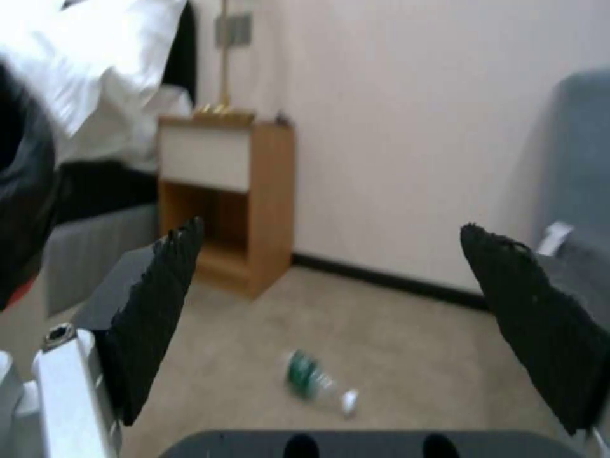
> Checking: how far is the surface at (150, 231) from my camera right now?
117.8 cm.
> How far is the surface at (420, 21) beyond the surface at (150, 441) as seen from the camera?
46.4 cm.
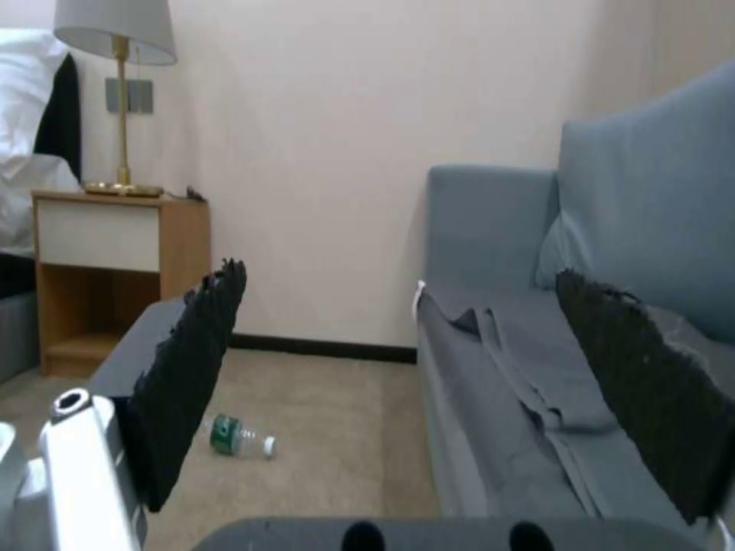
> Checking: how far is the surface at (354, 179) from my camera right now?
143.1 cm.
> How far is the surface at (324, 389) beyond the surface at (400, 487) as seen from the camera?
39.5 cm.
